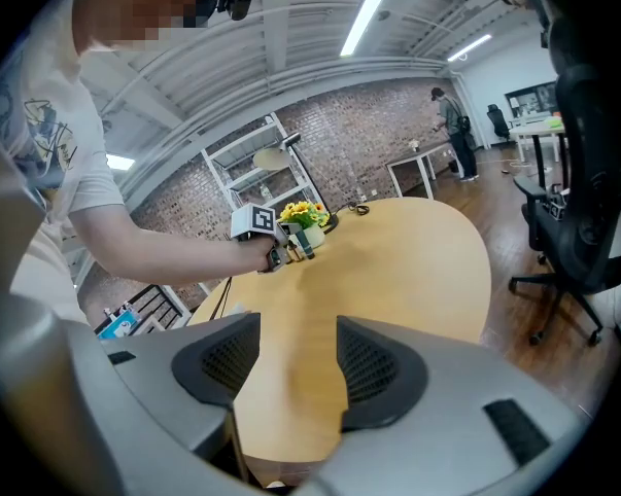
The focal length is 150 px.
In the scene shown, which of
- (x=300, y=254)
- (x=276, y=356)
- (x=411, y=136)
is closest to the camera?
(x=276, y=356)

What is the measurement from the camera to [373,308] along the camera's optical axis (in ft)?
0.759

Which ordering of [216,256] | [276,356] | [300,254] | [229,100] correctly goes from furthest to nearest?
[229,100] → [300,254] → [216,256] → [276,356]

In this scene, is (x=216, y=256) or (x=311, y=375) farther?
(x=216, y=256)

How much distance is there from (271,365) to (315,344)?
0.265ft

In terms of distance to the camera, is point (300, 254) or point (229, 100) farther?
point (229, 100)

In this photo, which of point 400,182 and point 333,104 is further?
point 400,182

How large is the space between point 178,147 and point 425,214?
3258mm

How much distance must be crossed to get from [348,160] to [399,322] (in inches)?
109.51

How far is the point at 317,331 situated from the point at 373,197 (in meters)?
2.848

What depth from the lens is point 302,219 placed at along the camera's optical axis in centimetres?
53.1

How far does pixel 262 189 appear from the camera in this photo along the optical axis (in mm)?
1855

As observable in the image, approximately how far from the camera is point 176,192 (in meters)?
2.033

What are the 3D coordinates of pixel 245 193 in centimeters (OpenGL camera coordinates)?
(-103.7, 86.3, -227.3)

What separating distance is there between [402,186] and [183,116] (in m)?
3.930

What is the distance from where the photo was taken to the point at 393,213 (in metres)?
0.500

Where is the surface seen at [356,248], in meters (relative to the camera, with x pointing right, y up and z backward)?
(0.129, -0.002, -0.425)

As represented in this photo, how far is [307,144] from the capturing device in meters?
2.228

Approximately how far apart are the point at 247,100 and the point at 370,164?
2273mm

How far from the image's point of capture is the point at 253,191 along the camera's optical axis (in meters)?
2.289

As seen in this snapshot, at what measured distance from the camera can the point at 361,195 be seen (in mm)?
2593

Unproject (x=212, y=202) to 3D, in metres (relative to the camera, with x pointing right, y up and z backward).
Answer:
(-1.602, 0.740, -2.205)

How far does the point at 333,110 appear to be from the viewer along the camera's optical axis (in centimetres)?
211.2
